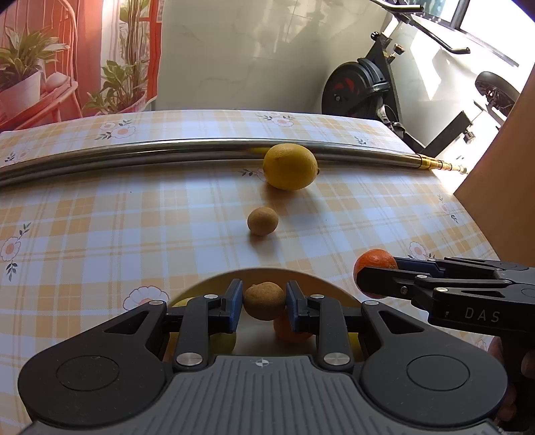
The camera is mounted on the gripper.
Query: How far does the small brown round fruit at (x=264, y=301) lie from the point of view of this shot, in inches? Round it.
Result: Around 5 inches.
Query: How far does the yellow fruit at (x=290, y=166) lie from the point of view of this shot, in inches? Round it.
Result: Around 10 inches.
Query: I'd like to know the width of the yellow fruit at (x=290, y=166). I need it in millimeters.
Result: Probably around 61 millimeters.
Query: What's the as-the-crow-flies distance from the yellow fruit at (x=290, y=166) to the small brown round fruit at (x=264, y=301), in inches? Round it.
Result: Just about 7 inches.
